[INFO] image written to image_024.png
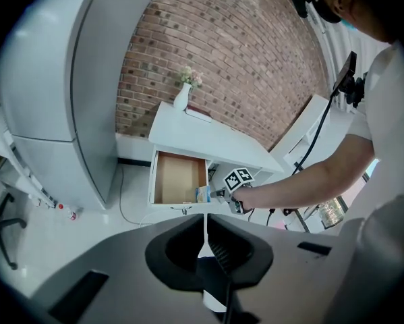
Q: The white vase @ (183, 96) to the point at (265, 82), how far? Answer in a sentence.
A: It comes to 95.7 cm.
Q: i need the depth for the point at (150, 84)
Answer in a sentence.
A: The camera is 68.5 cm from the point at (150, 84).
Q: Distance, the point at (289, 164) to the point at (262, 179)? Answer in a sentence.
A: My estimate is 84.8 cm.
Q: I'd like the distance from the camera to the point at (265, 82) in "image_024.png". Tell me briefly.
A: Somewhere near 87.5 cm.
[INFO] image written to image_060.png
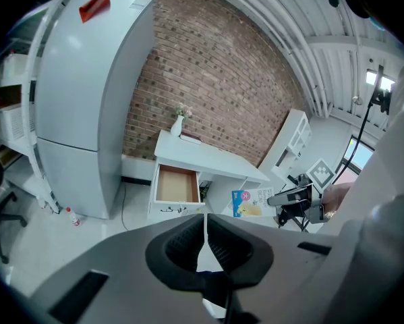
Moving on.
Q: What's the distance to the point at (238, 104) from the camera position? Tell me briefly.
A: About 124.4 cm.
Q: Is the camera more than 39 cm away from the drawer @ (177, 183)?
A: yes
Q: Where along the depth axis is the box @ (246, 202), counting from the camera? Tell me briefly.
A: Approximately 28.7 cm.
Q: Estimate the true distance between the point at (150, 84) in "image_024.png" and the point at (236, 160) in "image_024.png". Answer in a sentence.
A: I get 90.9 cm.
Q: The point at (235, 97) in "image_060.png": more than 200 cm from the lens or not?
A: no
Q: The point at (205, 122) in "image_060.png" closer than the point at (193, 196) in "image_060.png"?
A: no
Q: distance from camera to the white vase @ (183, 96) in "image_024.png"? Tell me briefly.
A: Looks like 73.0 cm.
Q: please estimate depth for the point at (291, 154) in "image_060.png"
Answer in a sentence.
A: The point at (291, 154) in "image_060.png" sits about 212.2 cm away.
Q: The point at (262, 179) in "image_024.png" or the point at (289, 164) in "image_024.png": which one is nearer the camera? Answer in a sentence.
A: The nearer one is the point at (262, 179) in "image_024.png".
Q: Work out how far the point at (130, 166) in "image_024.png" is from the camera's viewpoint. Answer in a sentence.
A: The point at (130, 166) in "image_024.png" sits about 110.8 cm away.
